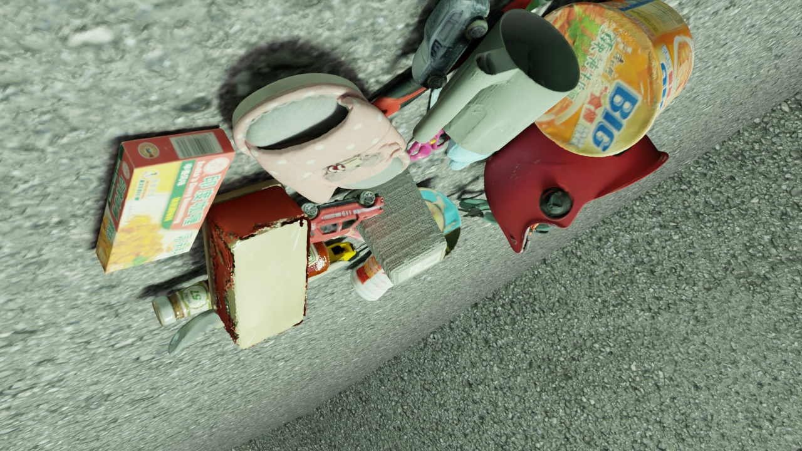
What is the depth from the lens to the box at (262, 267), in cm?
57.6
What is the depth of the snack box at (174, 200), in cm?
46.4
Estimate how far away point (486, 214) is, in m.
0.93
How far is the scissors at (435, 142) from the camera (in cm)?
62.7
